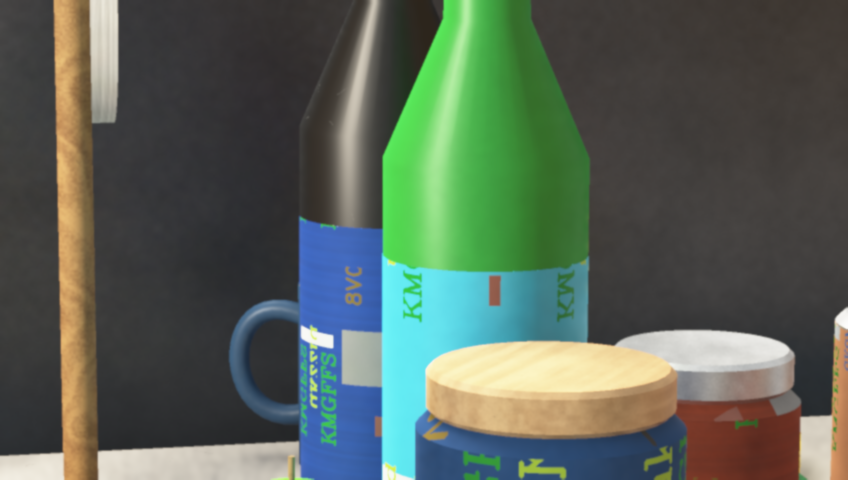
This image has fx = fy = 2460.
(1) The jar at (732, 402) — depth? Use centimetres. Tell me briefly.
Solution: 91.0 centimetres or so.
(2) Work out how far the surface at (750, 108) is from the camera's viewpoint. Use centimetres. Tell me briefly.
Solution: I'd say 140.0 centimetres.
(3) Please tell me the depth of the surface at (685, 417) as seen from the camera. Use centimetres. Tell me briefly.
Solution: I'd estimate 90.9 centimetres.
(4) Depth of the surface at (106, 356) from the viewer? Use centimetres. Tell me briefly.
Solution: The camera is 134.3 centimetres from the surface at (106, 356).
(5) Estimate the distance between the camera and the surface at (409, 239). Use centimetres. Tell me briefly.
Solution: Close to 88.3 centimetres.
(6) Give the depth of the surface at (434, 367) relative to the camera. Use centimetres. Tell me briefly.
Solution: Close to 79.1 centimetres.
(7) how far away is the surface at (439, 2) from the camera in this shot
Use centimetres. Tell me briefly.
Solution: The depth is 135.2 centimetres.
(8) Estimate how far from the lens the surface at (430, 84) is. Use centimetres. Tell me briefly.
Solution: Looks like 88.4 centimetres.
